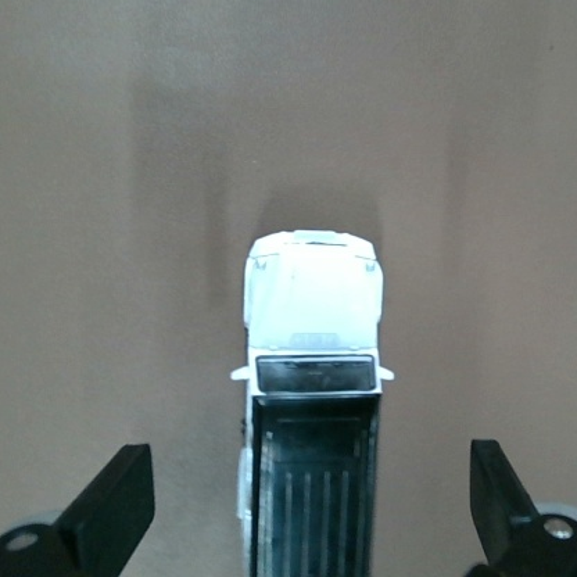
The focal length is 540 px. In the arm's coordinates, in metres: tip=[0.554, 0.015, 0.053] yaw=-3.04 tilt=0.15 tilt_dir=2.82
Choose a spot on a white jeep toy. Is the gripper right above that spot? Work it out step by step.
White jeep toy: pixel (312, 384)
Going straight down, the gripper lands at: (312, 437)
Error right in the image ≈ 0.002 m
Error up in the image ≈ 0.016 m
Image right, in the arm's axes = (cos(yaw), sin(yaw)) = (cos(-3.04), sin(-3.04)) = (-0.995, -0.101)
Image up, in the arm's axes = (-sin(yaw), cos(yaw)) = (0.101, -0.995)
Move = error right · image right + error up · image up = 0.002 · (-0.995, -0.101) + 0.016 · (0.101, -0.995) = (0.000, -0.016) m
Goal = tip + move = (0.554, 0.015) + (0.000, -0.016) = (0.554, -0.001) m
Distance to move = √(0.000² + (-0.016)²) = 0.016 m
Lined up (within 0.02 m)? 0.016 < 0.02, so yes
